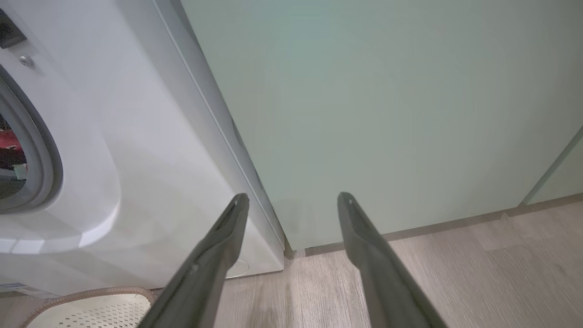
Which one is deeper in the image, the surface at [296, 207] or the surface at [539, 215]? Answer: The surface at [539, 215] is further away.
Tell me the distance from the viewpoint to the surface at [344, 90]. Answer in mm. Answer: It's roughly 208 millimeters from the lens.
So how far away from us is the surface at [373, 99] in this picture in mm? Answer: I'd estimate 218 millimeters.
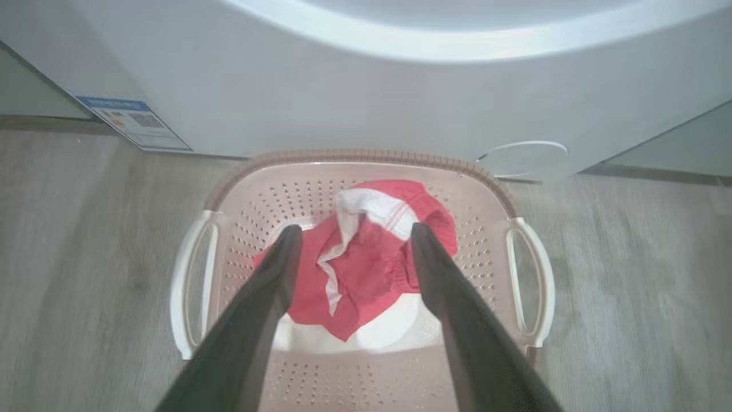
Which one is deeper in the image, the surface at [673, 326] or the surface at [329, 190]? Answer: The surface at [673, 326] is further away.
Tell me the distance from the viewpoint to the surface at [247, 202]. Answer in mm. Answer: It's roughly 314 millimeters from the lens.
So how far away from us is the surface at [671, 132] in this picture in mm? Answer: I'd estimate 308 millimeters.
